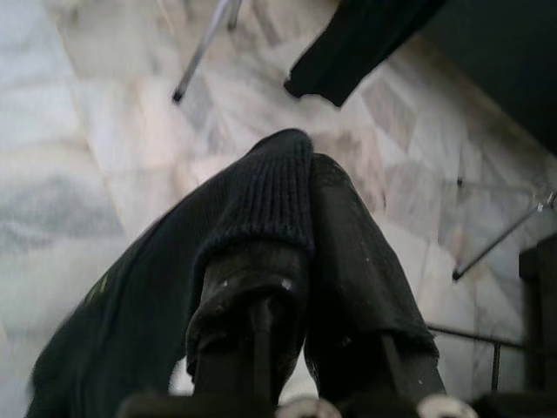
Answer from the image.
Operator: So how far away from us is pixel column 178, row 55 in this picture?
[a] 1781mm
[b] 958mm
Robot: b
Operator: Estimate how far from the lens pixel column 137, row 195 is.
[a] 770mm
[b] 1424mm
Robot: a
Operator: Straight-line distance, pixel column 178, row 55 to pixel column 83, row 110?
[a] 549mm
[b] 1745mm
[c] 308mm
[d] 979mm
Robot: c
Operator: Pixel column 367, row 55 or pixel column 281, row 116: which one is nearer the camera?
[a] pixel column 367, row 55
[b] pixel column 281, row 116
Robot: a
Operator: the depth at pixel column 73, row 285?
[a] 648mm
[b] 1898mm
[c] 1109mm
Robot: a
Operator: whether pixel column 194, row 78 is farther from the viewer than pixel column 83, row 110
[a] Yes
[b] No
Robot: a
